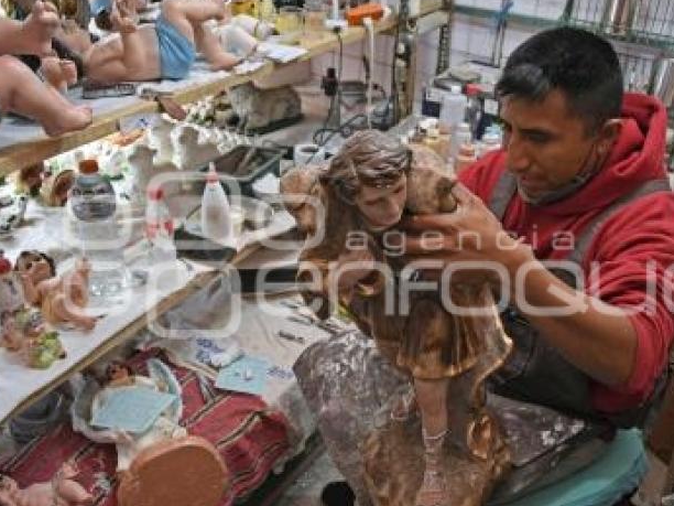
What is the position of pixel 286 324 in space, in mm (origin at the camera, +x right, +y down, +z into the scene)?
(-157, 226, 2238)

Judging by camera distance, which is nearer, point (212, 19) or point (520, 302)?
point (520, 302)

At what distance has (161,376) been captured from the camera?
1.93 meters

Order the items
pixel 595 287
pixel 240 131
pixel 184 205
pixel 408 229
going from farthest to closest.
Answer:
1. pixel 240 131
2. pixel 184 205
3. pixel 595 287
4. pixel 408 229

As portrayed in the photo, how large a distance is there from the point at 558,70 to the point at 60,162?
1672mm

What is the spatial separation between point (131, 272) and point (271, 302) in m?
0.57

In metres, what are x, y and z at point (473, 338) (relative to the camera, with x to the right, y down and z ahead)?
(0.21, 0.13, 1.08)

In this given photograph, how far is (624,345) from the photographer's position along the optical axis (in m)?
1.05

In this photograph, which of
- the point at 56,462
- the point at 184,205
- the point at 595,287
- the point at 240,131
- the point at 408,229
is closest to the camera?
the point at 408,229

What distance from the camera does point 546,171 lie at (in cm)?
127

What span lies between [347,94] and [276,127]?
0.43 m

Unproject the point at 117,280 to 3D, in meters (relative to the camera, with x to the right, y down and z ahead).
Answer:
(-0.56, 0.07, 1.84)

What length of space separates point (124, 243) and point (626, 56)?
2094 mm

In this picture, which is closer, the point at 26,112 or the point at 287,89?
the point at 26,112

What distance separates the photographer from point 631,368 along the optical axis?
1067 mm

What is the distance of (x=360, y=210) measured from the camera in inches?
36.8

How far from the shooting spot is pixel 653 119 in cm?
138

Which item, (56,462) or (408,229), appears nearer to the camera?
(408,229)

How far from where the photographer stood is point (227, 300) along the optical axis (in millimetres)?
2308

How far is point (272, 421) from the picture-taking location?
6.24 ft

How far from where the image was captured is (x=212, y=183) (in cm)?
194

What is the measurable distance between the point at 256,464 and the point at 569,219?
1028mm

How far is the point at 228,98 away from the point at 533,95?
1.97 m
